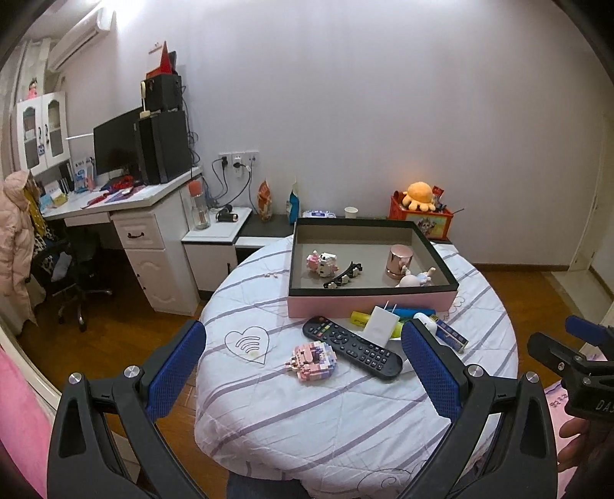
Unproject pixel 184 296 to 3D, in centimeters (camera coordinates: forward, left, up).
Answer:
(118.6, 64.9, -24.6)

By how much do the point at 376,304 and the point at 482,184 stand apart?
1490 millimetres

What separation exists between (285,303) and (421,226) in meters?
1.05

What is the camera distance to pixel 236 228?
3.980 feet

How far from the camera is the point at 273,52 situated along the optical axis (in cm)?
92.0

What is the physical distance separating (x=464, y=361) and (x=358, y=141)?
1201 millimetres

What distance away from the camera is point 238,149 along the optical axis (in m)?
1.25

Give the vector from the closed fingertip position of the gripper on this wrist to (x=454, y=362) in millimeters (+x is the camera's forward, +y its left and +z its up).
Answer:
(-62, -58, -7)

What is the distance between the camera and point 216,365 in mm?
284

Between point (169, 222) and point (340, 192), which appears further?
point (340, 192)

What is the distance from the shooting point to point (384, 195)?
1334 millimetres

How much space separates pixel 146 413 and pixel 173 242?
118.9 centimetres

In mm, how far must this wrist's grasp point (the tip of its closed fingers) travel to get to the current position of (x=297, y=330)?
226

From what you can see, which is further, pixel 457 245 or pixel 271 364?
pixel 457 245

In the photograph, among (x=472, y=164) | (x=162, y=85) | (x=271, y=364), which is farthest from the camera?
(x=472, y=164)

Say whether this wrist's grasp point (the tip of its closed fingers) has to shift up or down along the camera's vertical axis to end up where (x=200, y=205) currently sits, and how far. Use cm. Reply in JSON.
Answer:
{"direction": "up", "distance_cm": 28.4}

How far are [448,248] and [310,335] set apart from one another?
112.4cm

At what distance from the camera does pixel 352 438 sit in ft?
0.65

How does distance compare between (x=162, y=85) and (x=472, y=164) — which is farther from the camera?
(x=472, y=164)

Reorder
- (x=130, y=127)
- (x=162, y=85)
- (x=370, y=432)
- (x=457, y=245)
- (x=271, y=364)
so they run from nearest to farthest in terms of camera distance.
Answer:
(x=370, y=432) → (x=271, y=364) → (x=162, y=85) → (x=130, y=127) → (x=457, y=245)

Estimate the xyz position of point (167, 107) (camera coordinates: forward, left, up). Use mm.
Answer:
(897, 681, 742)

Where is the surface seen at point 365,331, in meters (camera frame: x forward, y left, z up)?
(0.310, -0.090, -0.109)

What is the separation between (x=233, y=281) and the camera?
1.428 ft

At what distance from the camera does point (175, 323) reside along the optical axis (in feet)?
3.98

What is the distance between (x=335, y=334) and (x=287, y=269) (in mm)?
182

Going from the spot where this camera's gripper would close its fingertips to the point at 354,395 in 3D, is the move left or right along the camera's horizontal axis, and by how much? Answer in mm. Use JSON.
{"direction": "right", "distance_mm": 66}

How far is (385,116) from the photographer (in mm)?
1081
